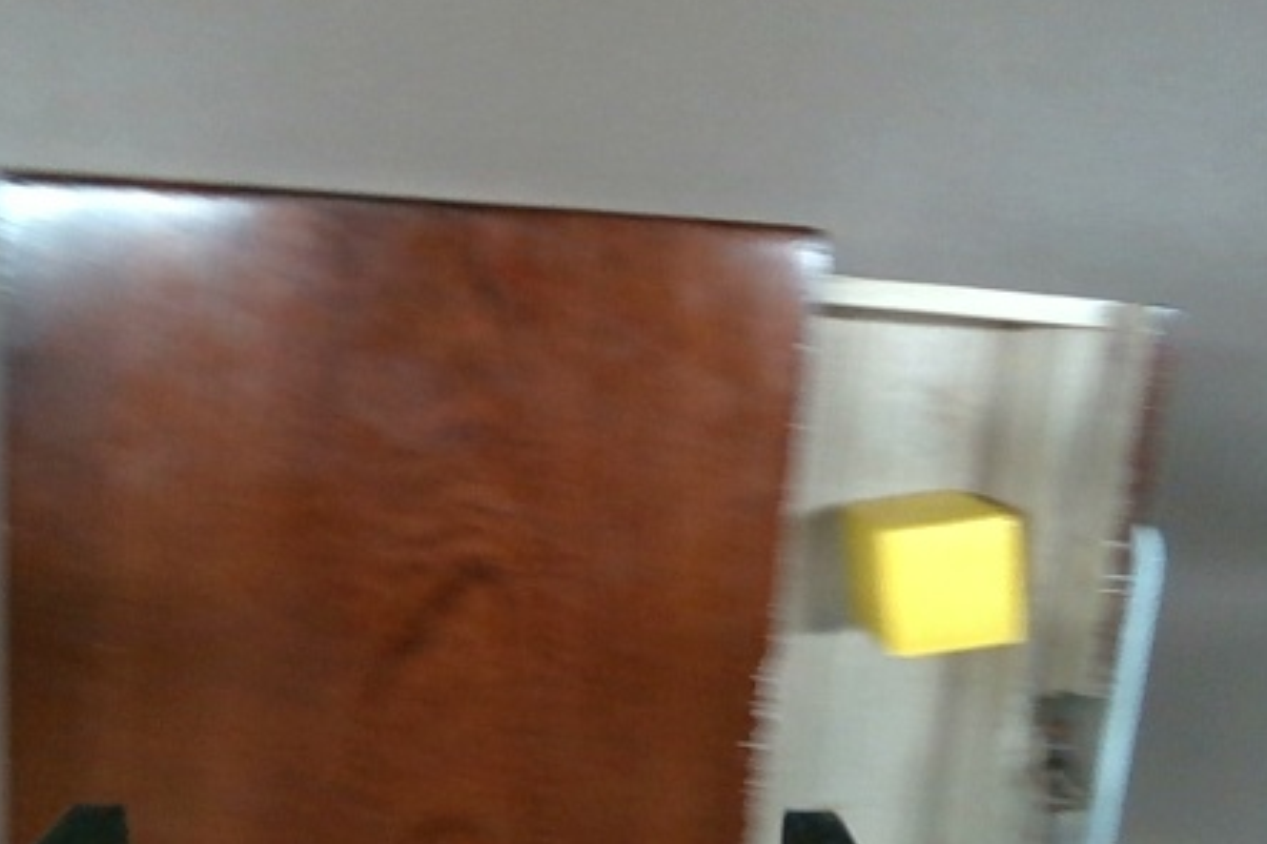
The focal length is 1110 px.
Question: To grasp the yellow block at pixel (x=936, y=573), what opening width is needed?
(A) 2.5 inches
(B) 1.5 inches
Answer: (A) 2.5 inches

